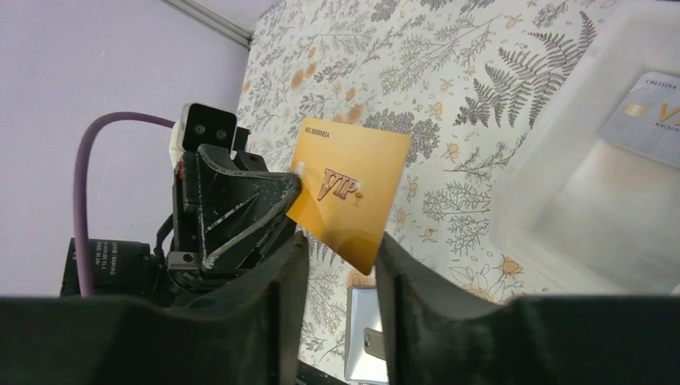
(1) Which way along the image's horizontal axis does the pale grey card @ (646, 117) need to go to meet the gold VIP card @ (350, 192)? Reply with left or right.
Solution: Left
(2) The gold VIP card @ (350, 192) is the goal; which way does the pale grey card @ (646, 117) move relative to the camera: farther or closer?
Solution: Closer
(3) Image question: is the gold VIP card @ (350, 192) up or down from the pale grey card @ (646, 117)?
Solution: Down
